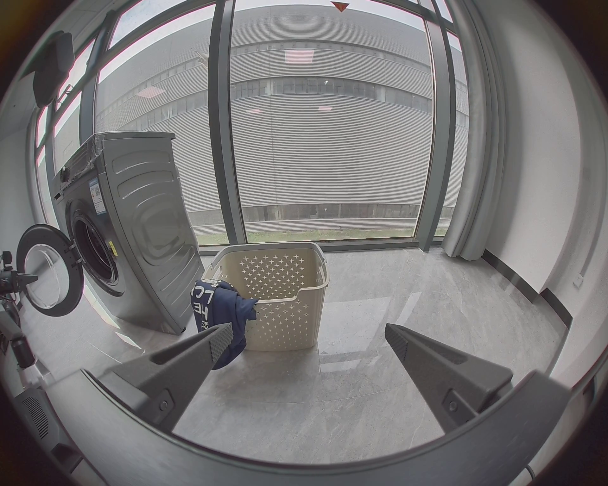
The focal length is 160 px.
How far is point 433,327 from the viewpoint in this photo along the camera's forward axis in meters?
0.608

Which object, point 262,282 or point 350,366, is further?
point 262,282

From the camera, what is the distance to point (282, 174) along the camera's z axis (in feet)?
3.462

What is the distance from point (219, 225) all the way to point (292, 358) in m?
1.038

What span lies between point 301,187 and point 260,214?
1.185ft

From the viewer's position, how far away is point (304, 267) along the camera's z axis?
66.8 cm

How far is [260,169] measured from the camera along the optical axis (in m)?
1.024

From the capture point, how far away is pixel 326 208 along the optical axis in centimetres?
119.1

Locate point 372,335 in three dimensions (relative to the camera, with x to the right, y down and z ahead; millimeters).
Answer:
(298, 403, 625)

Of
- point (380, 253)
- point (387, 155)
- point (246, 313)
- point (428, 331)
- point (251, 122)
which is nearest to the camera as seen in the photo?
point (246, 313)

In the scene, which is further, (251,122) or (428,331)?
(251,122)

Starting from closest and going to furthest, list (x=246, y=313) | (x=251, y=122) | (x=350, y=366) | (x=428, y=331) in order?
(x=246, y=313) < (x=350, y=366) < (x=428, y=331) < (x=251, y=122)

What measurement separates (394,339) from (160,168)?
844 mm

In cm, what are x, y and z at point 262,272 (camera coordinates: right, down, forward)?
(-17.5, 12.9, 67.5)

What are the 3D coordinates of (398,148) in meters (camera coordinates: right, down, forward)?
(0.677, -0.677, 0.985)

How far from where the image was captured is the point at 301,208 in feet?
3.879

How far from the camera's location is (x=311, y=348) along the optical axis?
58.9cm

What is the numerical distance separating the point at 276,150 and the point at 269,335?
102.8 cm

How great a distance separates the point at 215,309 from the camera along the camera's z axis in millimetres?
374

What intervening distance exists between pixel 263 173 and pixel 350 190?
61.6cm

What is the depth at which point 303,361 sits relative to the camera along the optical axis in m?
0.541

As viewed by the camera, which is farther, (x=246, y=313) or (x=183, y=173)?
(x=183, y=173)

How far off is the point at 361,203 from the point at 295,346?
104.2 cm
